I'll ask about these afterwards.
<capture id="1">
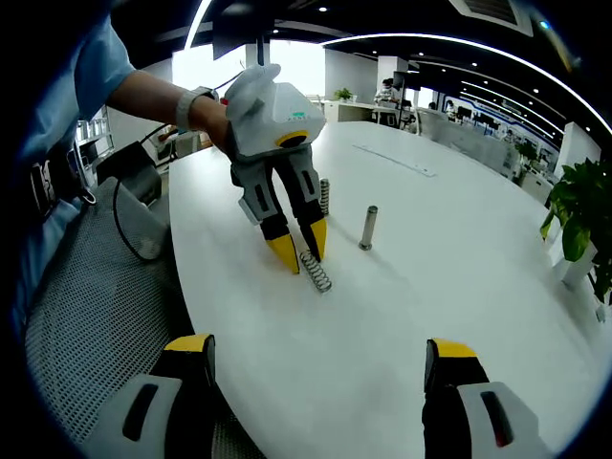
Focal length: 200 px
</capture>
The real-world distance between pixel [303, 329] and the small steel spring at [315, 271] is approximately 0.066 m.
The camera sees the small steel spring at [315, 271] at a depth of 0.217 m.
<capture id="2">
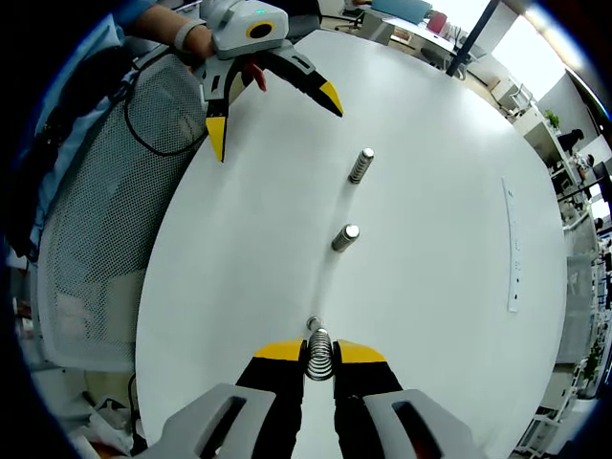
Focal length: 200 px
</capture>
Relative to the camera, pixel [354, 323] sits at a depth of 0.210 m.
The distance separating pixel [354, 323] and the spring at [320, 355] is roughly 0.125 m.
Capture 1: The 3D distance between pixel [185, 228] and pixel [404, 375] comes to 0.356 m.
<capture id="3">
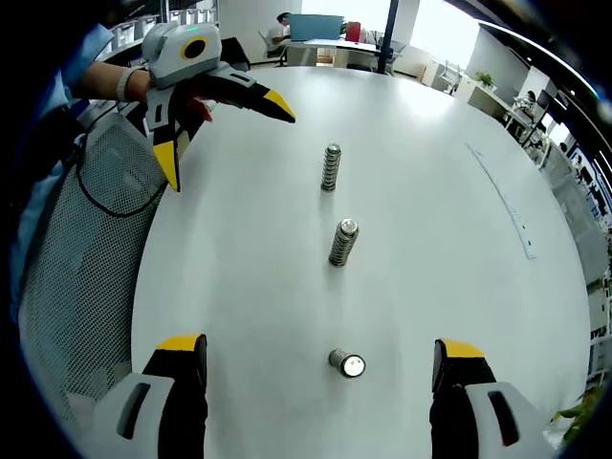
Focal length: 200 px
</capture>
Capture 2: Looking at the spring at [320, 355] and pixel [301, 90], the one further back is pixel [301, 90].
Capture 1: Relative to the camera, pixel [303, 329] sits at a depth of 0.175 m.
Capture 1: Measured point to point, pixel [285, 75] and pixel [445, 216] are 4.715 m apart.
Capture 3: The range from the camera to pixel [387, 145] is 0.283 m.
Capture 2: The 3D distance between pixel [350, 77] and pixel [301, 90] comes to 0.207 m.
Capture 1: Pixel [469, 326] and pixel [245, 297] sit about 0.250 m from each other.
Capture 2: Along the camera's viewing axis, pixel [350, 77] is 0.310 m out.
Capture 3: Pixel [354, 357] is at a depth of 0.099 m.
